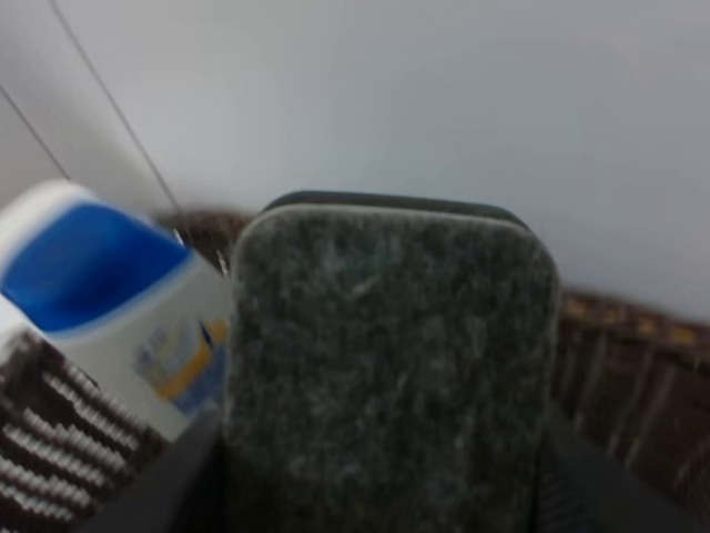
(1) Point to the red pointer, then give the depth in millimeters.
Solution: Red pointer not found.
(2) Quick one: depth of the eraser near (383, 368), in millimeters?
Solution: 105 mm.
